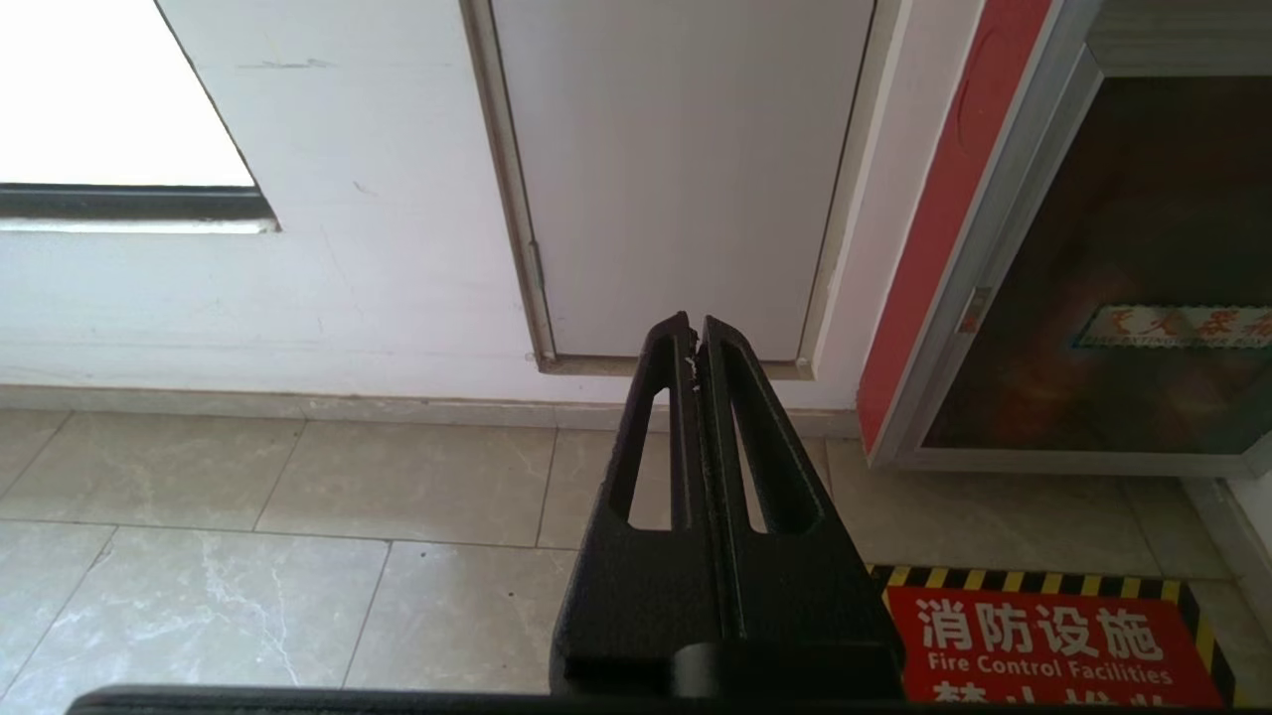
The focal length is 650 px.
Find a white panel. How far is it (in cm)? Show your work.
Location: (686, 169)
Endpoints: (524, 180), (835, 180)
Span in the image = 835 - 524 = 311 px
Physical span ≈ 49.5 cm
Distance from the camera = focal length * physical span / span in the image = 650 * 49.5 / 311 = 103.5 cm
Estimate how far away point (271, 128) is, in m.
0.971
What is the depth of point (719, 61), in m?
0.889
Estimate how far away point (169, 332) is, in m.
1.329
